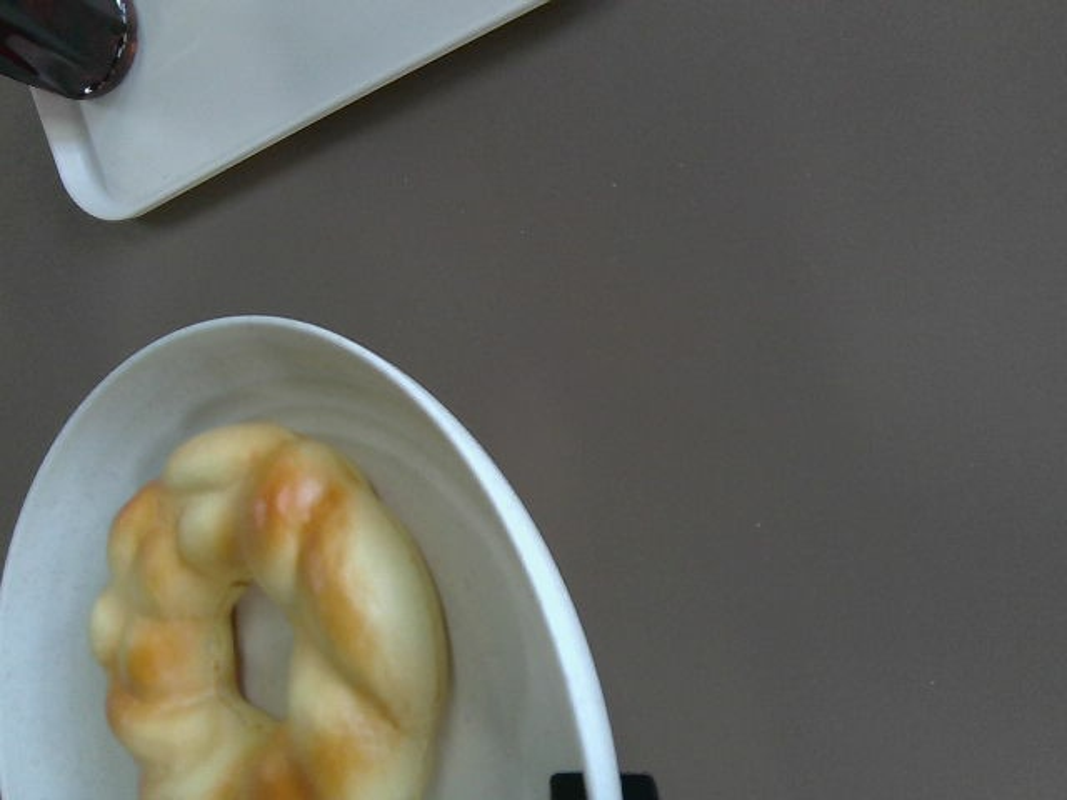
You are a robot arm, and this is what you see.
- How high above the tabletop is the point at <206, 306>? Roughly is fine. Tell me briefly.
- Its height is 0 centimetres.
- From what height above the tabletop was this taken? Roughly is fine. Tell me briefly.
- The camera is at 31 centimetres.
